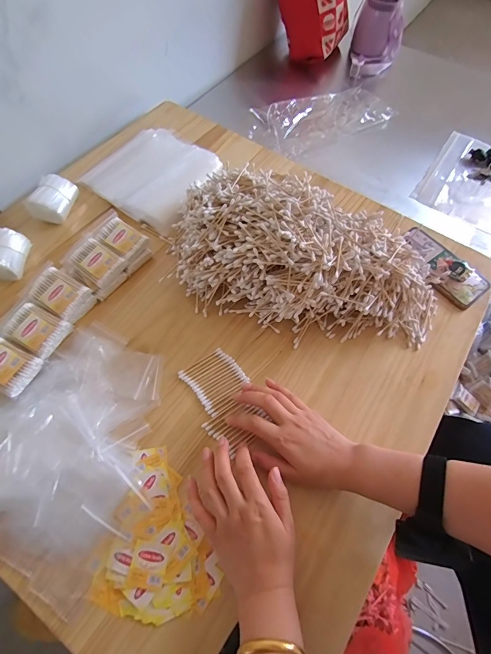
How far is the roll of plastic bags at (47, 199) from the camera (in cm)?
57.9
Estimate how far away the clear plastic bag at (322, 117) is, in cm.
84.3
